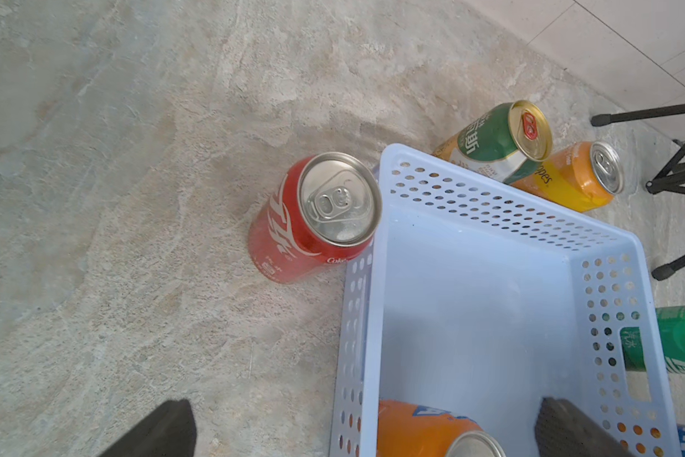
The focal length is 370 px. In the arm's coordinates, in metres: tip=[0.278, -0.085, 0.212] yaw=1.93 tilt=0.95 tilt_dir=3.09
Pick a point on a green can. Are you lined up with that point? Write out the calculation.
Green can: at (502, 146)
Going straight down, the gripper lands at: (230, 377)
Offset right in the image ~ 0.181 m
Offset up in the image ~ 0.165 m
Image right, in the arm's axes = (cos(yaw), sin(yaw)) = (cos(1.93), sin(1.93)) = (-0.352, 0.936)
Image up, in the arm's axes = (-sin(yaw), cos(yaw)) = (-0.936, -0.352)
Move = offset right * image right + offset up * image up = 0.181 * (-0.352, 0.936) + 0.165 * (-0.936, -0.352) = (-0.218, 0.111) m
Target = tip + move = (0.278, -0.085) + (-0.218, 0.111) = (0.060, 0.026) m
Distance to move = sqrt((-0.218)**2 + 0.111**2) = 0.245 m
Lined up (within 0.02 m)? 0.245 >= 0.02, so no
